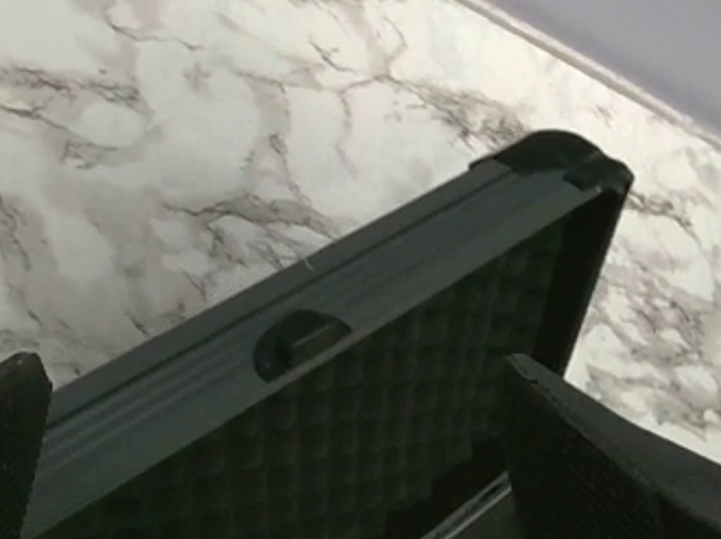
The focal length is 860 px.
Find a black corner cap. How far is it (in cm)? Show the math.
Location: (547, 151)
Edges: (511, 145), (632, 175)
Size in the image = √((632 - 511)² + (175 - 145)²) = 125 px
Actual size ≈ 4.8 cm
Depth = focal length × actual size / size in the image = 860 × 4.8 / 125 = 33.0 cm
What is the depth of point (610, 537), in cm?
9.7
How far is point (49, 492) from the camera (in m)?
0.23
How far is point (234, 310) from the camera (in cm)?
27.9
